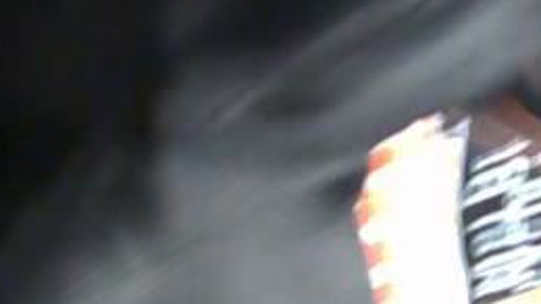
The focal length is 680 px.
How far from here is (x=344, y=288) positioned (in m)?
0.16

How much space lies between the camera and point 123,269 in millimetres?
121

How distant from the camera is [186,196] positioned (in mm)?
124

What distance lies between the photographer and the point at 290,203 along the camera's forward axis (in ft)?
0.46

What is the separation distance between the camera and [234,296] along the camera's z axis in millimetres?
139

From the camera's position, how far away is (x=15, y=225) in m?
0.11

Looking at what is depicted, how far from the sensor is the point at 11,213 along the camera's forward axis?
10.6 centimetres

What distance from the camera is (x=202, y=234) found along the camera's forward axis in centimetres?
12.9
